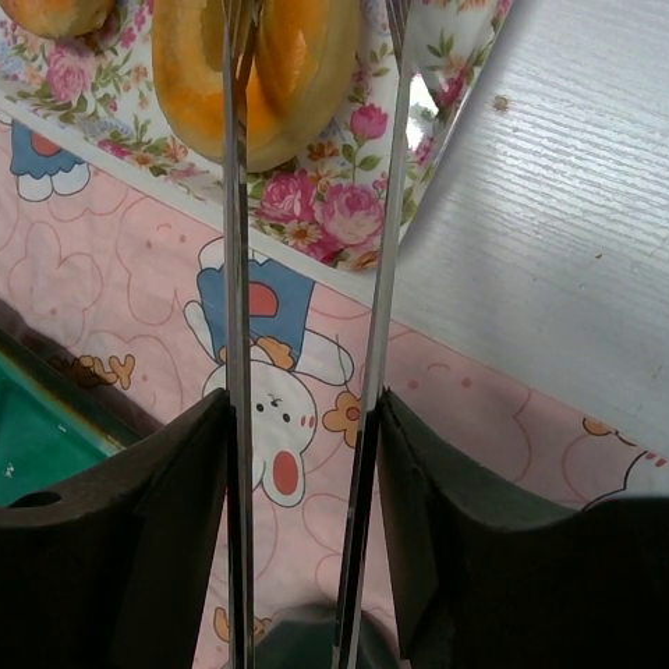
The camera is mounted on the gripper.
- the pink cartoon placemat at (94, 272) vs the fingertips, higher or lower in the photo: higher
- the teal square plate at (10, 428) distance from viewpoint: 0.34 meters
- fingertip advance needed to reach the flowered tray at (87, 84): 0.20 meters
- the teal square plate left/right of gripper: left
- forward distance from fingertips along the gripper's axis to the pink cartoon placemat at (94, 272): 0.14 meters
